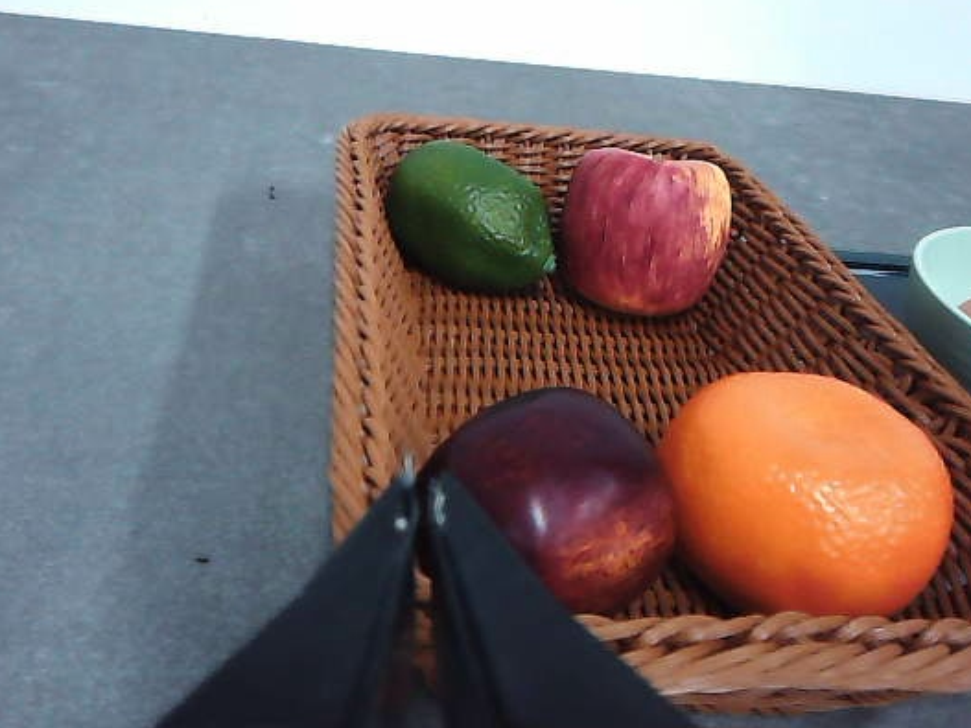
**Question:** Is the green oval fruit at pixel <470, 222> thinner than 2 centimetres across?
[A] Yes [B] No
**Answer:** B

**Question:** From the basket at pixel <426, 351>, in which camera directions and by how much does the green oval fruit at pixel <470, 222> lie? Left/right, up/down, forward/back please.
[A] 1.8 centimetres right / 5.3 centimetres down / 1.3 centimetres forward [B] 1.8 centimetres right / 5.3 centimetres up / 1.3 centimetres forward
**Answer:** B

